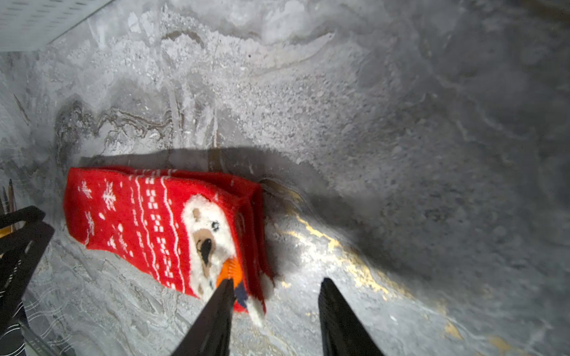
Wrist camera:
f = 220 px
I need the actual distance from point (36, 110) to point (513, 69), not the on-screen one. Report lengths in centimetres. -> approx 40.6 centimetres
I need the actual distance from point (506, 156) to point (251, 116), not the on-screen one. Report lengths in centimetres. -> approx 10.9 centimetres
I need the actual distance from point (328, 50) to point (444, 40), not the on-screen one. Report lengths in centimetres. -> approx 4.3 centimetres
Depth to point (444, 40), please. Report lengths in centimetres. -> Roughly 7.9 centimetres from the viewpoint.
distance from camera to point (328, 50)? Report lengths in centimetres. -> Close to 9.7 centimetres.
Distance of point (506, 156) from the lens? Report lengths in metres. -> I'd estimate 0.078 metres.
